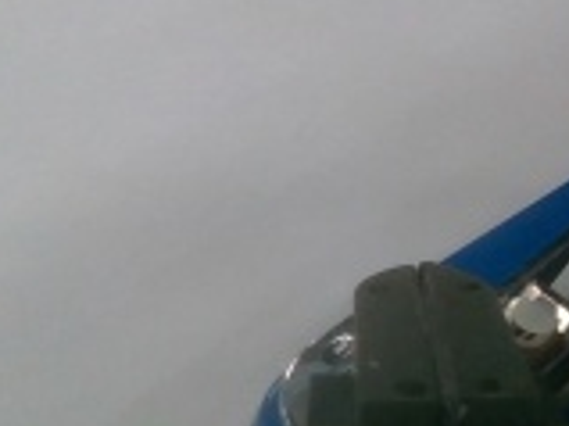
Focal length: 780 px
<question>Estimate how far from the lens the spot at pixel [524, 137] is. Tell me briefly.</question>
<answer>Around 8.0 inches.</answer>
<question>Estimate how far from the lens the spot at pixel [449, 76] is. Tell me briefly.</question>
<answer>Around 8.7 inches.</answer>
<question>Estimate how far from the lens the spot at pixel [101, 141] is. Tell me briefly.</question>
<answer>Around 7.6 inches.</answer>
<question>Estimate how far from the lens the spot at pixel [366, 227] is. Tell me briefly.</question>
<answer>Around 6.9 inches.</answer>
<question>Estimate how far from the lens the spot at pixel [223, 130] is. Tell me briefly.</question>
<answer>Around 7.8 inches.</answer>
<question>Estimate how far from the lens the spot at pixel [441, 213] is. Tell me briefly.</question>
<answer>Around 7.1 inches.</answer>
<question>the depth at the spot at pixel [323, 281]? Tell me briefly.</question>
<answer>Roughly 6.4 inches.</answer>
<question>Give an estimate of the distance between the spot at pixel [449, 76] and the spot at pixel [101, 141]. Tell me briefly.</question>
<answer>3.8 inches</answer>
